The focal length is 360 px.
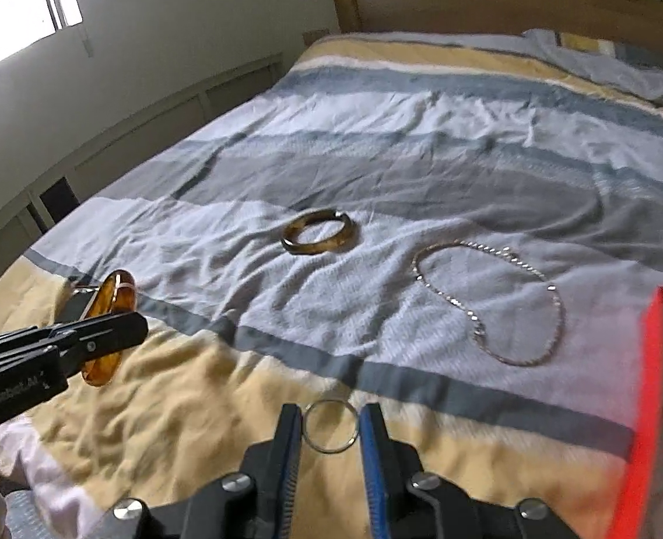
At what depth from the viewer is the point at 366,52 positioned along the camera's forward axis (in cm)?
120.8

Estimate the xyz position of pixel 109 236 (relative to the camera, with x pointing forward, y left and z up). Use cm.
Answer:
(48.9, 34.9, 6.4)

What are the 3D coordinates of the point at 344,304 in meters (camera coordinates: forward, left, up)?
(0.288, -0.010, -0.028)

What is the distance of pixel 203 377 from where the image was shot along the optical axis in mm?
250

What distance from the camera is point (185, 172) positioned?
62.5 centimetres

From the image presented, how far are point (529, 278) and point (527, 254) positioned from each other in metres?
0.034

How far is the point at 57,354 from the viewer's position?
0.104 m

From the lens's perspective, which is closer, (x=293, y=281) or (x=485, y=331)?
(x=485, y=331)

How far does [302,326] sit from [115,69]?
145.9 cm

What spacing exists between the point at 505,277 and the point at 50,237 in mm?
804

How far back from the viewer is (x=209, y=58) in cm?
147.1

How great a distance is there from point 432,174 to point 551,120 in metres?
0.404

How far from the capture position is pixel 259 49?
172.5 centimetres

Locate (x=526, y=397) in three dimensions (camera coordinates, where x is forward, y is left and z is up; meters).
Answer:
(0.193, -0.125, -0.078)

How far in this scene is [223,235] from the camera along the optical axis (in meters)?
0.405

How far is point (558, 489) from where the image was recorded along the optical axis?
141 millimetres

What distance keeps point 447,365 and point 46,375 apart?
223mm

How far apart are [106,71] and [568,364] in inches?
63.41

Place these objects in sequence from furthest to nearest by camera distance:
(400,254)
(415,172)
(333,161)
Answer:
(333,161) → (415,172) → (400,254)

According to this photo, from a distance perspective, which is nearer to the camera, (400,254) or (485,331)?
(485,331)

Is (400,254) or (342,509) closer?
(342,509)

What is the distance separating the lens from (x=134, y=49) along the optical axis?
1.125 meters

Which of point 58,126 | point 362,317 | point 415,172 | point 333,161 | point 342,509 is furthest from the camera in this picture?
point 58,126
